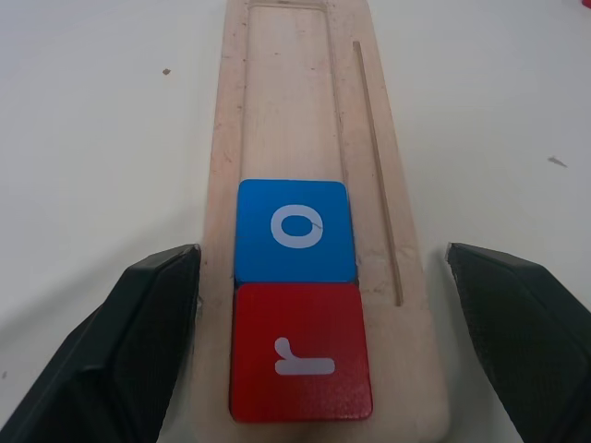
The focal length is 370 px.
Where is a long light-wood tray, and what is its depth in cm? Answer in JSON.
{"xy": [302, 113], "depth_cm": 12.9}
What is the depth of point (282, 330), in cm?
8.5
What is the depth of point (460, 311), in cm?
10.2
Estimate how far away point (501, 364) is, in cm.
7.6
